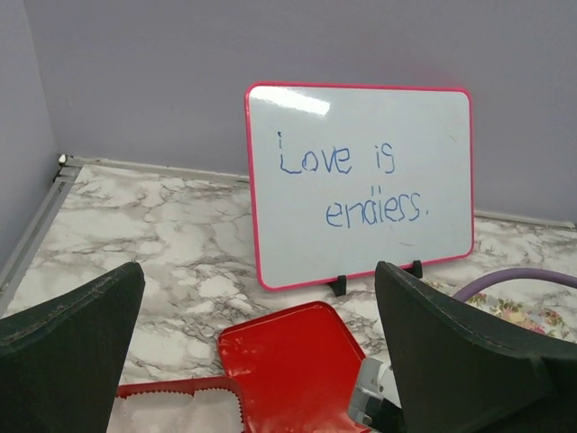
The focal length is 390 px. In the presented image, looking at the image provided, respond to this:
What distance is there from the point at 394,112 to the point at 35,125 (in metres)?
0.588

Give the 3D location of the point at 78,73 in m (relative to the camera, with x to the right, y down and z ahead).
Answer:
(-0.346, -0.236, 0.633)

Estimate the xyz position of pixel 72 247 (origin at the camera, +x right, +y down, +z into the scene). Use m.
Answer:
(-0.321, 0.046, 0.568)

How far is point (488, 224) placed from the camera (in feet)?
2.819

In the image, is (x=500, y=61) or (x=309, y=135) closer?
(x=309, y=135)

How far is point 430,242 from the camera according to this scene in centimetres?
68.0

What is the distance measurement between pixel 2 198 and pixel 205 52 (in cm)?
37.6

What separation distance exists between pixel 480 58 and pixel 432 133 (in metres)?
0.150

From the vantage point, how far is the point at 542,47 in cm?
65.9

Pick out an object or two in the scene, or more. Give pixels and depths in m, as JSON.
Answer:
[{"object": "whiteboard", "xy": [359, 180], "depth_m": 0.618}]

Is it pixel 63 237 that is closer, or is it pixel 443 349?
pixel 443 349

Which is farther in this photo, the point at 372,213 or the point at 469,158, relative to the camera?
the point at 469,158

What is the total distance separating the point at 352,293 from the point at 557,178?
22.45 inches

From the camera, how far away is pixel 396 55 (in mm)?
650

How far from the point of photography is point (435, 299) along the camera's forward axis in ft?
0.343

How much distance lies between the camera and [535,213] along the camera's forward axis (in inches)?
36.41

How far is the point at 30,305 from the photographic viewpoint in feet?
1.601

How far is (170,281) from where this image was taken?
564 mm
